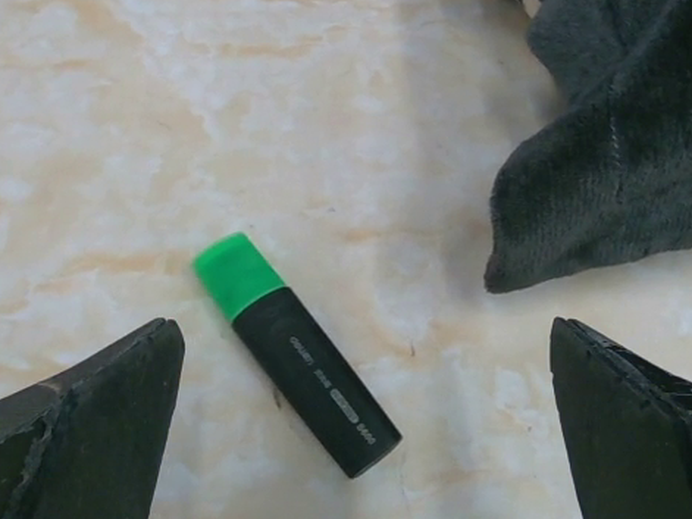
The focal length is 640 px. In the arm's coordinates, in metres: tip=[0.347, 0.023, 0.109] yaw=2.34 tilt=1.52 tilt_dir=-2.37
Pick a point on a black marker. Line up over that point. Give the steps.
Black marker: at (296, 353)
Spot straight below the gripper: (356, 461)
Offset right in the picture ≈ -0.022 m
Offset up in the picture ≈ 0.036 m
Picture right, in the arm's axes = (cos(yaw), sin(yaw)) = (cos(2.34), sin(2.34)) = (-0.696, 0.718)
Picture up, in the arm's axes = (-sin(yaw), cos(yaw)) = (-0.718, -0.696)
Move = offset right * picture right + offset up * picture up = -0.022 * (-0.696, 0.718) + 0.036 * (-0.718, -0.696) = (-0.011, -0.041) m
New position = tip + move = (0.347, 0.023) + (-0.011, -0.041) = (0.336, -0.018) m
Length of the move = sqrt((-0.011)^2 + (-0.041)^2) = 0.042 m
Lined up already (within 0.02 m)? 0.042 >= 0.02, so no
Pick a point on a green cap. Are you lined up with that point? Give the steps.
Green cap: at (238, 277)
Spot straight below the gripper: (356, 461)
Offset right in the picture ≈ -0.046 m
Offset up in the picture ≈ 0.067 m
Picture right, in the arm's axes = (cos(yaw), sin(yaw)) = (cos(2.34), sin(2.34)) = (-0.696, 0.718)
Picture up, in the arm's axes = (-sin(yaw), cos(yaw)) = (-0.718, -0.696)
Move = offset right * picture right + offset up * picture up = -0.046 * (-0.696, 0.718) + 0.067 * (-0.718, -0.696) = (-0.016, -0.080) m
New position = tip + move = (0.347, 0.023) + (-0.016, -0.080) = (0.331, -0.057) m
Length of the move = sqrt((-0.016)^2 + (-0.080)^2) = 0.082 m
Lined up (within 0.02 m)? 0.082 >= 0.02, so no
